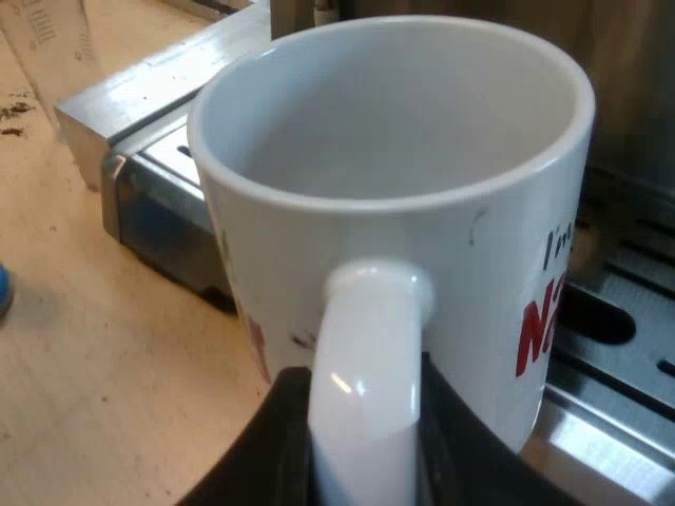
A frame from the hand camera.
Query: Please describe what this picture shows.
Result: A white mug with printed lettering is seen close up, with its handle between dark gripper fingers, beside a metal machine with a slotted tray on a light brown surface.
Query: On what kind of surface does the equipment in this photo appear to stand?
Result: A light brown, wood-like surface
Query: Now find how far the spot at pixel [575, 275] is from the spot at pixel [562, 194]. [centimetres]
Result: 12.9cm
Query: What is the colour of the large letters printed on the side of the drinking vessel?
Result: Red
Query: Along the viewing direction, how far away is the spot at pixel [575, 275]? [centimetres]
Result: 23.9cm
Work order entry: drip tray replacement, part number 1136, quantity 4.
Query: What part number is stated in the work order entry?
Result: The part number stated is 1136.
